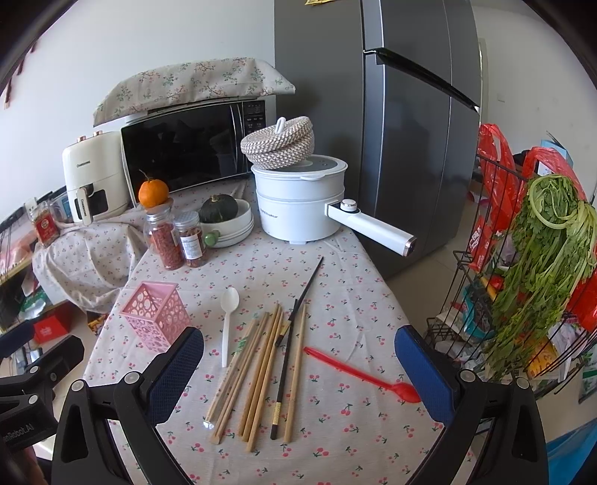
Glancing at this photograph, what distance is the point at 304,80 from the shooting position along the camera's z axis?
62.9cm

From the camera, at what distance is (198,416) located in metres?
0.23

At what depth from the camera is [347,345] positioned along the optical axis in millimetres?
328

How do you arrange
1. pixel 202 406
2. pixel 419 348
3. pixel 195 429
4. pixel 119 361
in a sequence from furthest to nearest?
1. pixel 119 361
2. pixel 202 406
3. pixel 195 429
4. pixel 419 348

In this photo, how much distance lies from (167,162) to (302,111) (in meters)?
0.50

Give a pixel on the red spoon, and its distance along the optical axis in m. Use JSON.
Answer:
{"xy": [358, 373], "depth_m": 0.285}

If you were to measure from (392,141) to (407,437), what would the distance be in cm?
63.7

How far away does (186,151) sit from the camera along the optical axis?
0.55 metres

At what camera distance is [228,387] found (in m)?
0.27

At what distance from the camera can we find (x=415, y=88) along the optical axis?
1.497ft

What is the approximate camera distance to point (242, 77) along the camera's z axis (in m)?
0.48

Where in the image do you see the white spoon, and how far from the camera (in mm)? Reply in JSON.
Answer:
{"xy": [226, 324], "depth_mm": 351}

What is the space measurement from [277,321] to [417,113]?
677 millimetres

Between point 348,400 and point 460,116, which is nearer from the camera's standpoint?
point 348,400

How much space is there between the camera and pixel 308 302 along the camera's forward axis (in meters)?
0.41

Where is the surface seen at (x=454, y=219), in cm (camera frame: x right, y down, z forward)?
(81.6, -22.6, 100.4)

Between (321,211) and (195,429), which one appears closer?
(195,429)

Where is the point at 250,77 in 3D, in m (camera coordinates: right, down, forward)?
(-0.144, -0.536, 0.494)

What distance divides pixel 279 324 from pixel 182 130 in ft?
1.90
